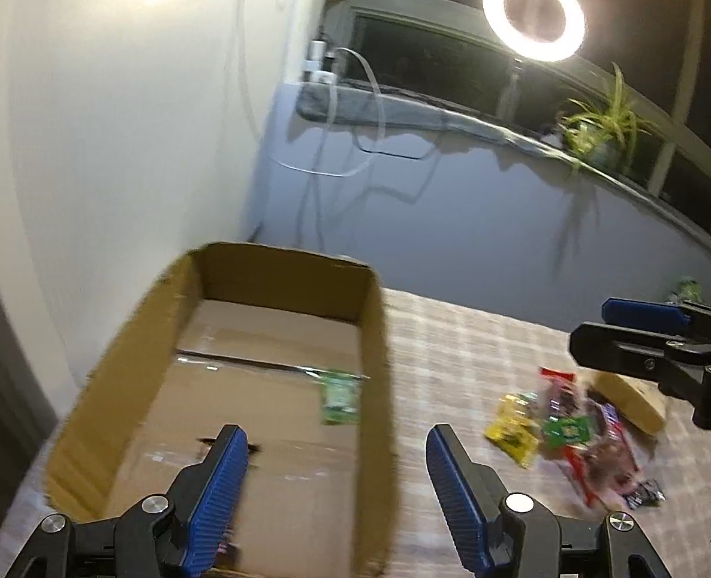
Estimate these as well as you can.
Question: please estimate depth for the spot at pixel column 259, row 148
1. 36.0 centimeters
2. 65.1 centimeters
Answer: 2

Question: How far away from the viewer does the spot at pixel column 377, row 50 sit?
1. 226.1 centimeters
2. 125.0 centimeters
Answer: 2

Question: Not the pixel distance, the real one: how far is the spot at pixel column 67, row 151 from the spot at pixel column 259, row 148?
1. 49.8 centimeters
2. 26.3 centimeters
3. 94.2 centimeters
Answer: 1

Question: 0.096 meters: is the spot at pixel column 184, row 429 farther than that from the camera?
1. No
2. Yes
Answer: 2

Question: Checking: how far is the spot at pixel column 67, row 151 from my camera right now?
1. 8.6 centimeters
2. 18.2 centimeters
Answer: 2

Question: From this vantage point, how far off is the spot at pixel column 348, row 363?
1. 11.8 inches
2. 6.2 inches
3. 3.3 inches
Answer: 1

